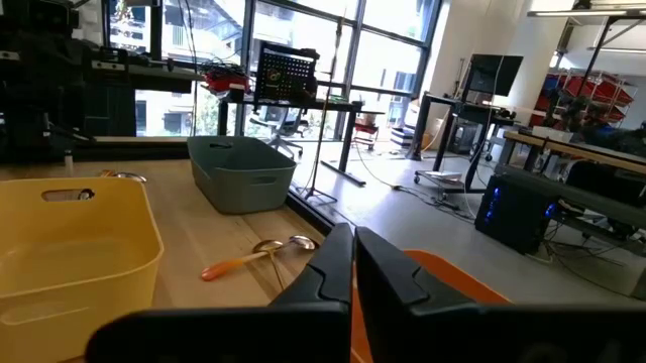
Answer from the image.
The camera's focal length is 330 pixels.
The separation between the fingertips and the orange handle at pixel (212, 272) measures 12.2 inches.
